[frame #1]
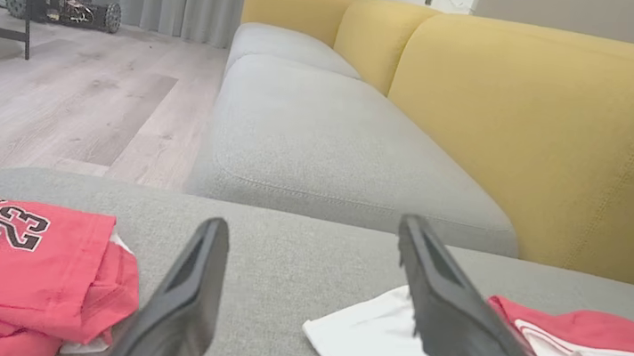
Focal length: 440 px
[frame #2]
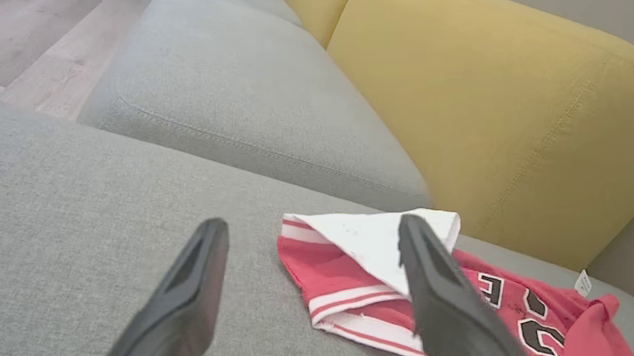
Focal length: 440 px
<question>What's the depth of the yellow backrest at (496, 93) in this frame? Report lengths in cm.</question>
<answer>75.9 cm.</answer>
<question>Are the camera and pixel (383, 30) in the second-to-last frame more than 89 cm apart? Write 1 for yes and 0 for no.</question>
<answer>1</answer>
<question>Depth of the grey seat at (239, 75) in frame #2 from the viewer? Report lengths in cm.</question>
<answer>72.9 cm.</answer>
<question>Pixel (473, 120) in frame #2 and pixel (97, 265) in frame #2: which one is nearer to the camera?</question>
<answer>Pixel (97, 265) in frame #2.</answer>
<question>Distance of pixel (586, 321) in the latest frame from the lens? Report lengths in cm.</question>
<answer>34.7 cm.</answer>
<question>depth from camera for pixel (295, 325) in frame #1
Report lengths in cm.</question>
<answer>30.9 cm.</answer>
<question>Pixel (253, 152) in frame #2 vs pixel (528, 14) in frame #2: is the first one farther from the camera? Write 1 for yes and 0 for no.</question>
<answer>0</answer>
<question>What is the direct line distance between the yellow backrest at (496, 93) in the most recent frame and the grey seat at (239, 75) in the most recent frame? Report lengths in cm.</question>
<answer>44.0 cm.</answer>
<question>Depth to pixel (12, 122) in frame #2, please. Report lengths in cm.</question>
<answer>35.8 cm.</answer>
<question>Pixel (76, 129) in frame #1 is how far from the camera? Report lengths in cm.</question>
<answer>141.1 cm.</answer>
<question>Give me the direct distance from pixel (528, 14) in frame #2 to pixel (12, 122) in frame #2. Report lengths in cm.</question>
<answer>84.3 cm.</answer>
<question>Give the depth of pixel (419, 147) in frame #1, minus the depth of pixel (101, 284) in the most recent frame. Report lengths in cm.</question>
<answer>69.7 cm.</answer>
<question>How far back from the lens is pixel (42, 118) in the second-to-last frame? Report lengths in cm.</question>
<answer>141.3 cm.</answer>
